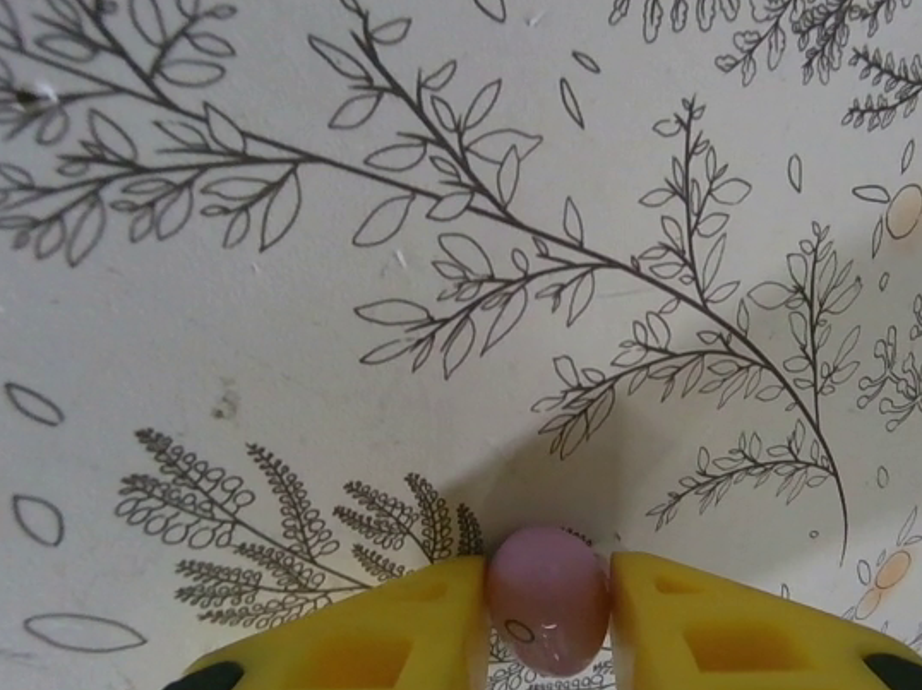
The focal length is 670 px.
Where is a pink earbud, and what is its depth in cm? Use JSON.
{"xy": [544, 588], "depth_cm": 8.5}
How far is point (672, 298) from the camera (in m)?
0.090
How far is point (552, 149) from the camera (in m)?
0.073
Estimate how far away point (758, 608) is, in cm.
7.3
